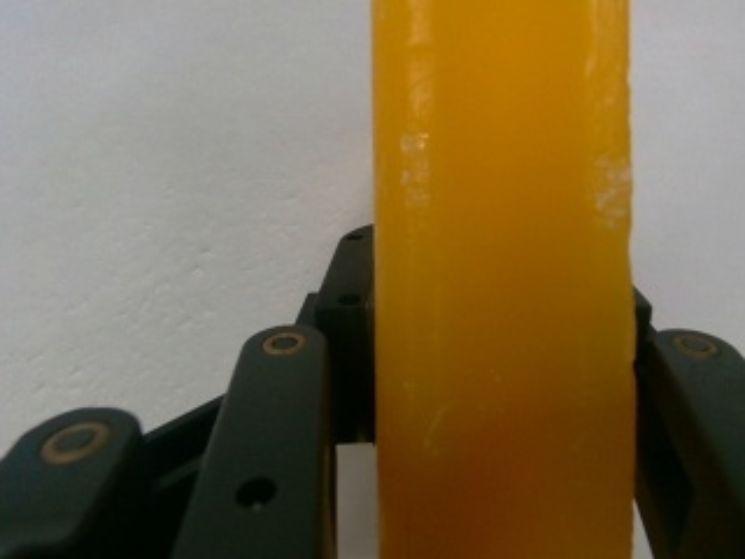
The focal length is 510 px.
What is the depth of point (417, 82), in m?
0.070
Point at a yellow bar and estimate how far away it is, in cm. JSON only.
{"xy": [501, 143], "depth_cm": 7.0}
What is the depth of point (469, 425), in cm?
7.0
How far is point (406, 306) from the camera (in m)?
0.072
